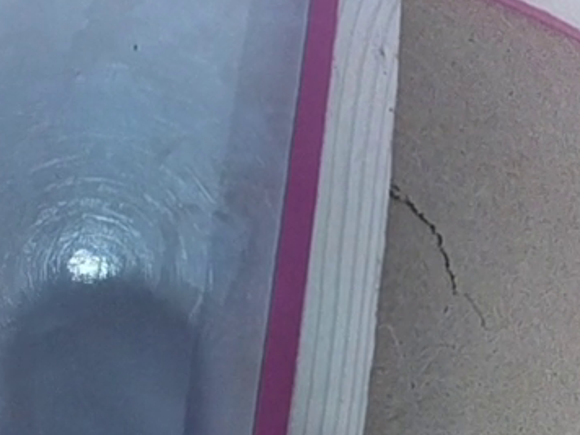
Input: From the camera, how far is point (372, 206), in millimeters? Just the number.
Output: 108
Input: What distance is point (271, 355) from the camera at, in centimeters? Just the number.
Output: 10.8
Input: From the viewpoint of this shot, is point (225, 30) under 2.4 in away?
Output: No
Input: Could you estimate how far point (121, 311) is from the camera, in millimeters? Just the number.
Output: 105
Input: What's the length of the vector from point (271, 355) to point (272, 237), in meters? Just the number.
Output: 0.024
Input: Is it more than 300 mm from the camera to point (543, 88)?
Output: No
